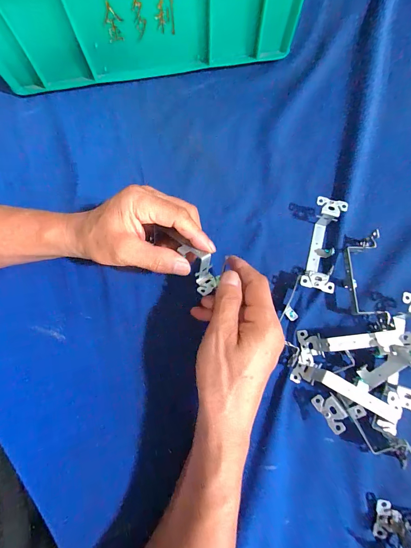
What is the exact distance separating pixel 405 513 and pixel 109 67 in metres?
0.584

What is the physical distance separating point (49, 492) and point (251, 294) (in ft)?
0.868

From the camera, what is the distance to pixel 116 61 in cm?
35.4

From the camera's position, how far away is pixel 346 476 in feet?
0.809

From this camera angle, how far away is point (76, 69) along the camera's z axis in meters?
0.355

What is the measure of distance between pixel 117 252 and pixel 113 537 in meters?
0.252

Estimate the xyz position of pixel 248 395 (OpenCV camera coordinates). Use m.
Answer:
(0.032, 0.091, 0.202)

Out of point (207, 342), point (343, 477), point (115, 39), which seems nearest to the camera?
point (207, 342)

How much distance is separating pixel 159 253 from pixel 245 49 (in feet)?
1.087

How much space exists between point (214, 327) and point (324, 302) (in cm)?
14.5

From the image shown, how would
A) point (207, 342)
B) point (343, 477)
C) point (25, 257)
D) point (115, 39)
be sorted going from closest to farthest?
point (207, 342)
point (343, 477)
point (25, 257)
point (115, 39)

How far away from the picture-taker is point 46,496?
0.822ft

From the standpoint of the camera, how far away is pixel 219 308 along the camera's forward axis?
224 millimetres

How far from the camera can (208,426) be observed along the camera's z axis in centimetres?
20.3

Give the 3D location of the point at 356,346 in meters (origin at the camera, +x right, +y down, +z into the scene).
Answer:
(0.141, 0.067, 0.250)

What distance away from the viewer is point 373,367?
0.257 m

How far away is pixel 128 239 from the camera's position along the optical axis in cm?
23.7

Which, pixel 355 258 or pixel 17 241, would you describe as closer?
pixel 17 241

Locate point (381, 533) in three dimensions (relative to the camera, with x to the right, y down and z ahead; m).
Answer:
(0.151, 0.223, 0.231)

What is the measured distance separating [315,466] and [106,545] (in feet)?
0.650

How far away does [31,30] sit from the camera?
12.13 inches

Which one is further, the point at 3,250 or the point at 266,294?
the point at 3,250

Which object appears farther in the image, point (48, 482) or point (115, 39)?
point (115, 39)
